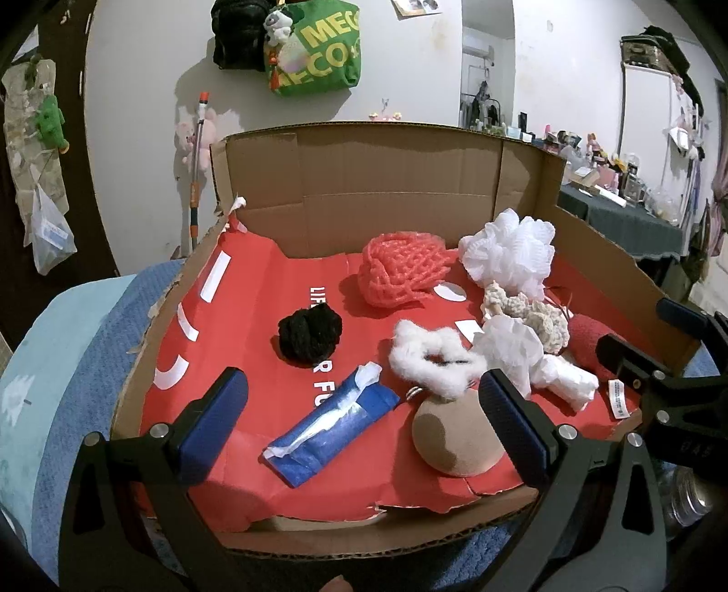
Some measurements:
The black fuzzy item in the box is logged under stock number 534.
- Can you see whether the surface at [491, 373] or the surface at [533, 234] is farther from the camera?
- The more distant is the surface at [533, 234].
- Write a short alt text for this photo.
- A robot gripper's view of an open cardboard box lined with red, holding a mix of soft, fluffy and wrapped items.
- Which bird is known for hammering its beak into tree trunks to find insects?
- The woodpecker
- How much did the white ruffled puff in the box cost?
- I can't tell its price from the photo.
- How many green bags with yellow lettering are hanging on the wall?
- There is one green bag with yellow lettering on the wall.
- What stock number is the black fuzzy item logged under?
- Stock number 534
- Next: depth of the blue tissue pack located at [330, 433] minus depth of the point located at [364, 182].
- Just about -5.3 in.
